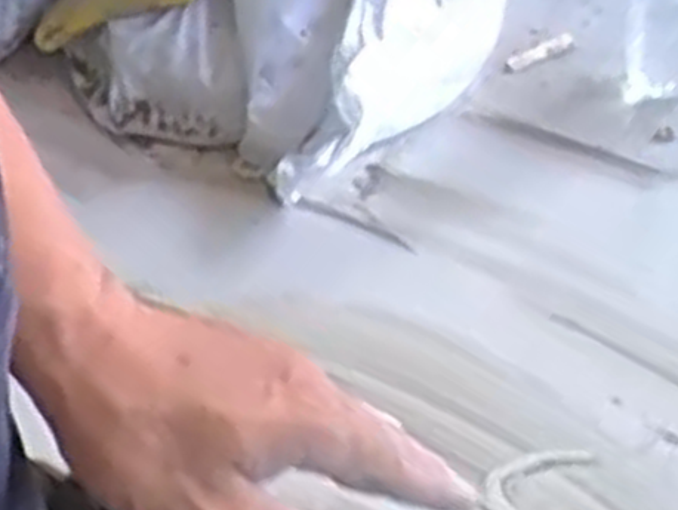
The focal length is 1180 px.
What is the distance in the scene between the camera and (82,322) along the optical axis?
0.38 m

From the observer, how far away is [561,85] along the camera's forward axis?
0.85m

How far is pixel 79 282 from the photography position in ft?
1.24

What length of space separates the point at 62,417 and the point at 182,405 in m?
0.04

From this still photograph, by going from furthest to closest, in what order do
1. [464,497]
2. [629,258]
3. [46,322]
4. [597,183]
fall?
[597,183], [629,258], [464,497], [46,322]

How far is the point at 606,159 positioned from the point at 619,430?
0.25 metres

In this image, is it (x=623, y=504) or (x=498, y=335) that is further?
(x=498, y=335)

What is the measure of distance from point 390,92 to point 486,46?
3.25 inches

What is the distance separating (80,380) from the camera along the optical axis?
37.5 centimetres

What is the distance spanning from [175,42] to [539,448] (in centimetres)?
39.4

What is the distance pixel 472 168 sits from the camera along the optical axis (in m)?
0.78

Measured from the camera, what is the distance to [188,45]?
803 mm

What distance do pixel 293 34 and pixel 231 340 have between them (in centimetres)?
39.2

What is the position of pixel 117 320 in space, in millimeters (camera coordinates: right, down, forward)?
(-71, 21, 386)

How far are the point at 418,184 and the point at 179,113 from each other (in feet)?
0.55

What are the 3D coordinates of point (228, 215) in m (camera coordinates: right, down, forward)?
(-0.071, -0.025, 0.767)

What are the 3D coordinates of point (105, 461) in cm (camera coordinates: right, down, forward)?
(-7.3, 6.5, 37.8)

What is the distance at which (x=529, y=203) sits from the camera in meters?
0.75

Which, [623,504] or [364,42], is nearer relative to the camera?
[623,504]

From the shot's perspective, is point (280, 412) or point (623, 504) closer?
point (280, 412)

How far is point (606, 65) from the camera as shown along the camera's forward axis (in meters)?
0.86

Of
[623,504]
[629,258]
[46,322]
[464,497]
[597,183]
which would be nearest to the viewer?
[46,322]

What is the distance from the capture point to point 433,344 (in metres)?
0.63
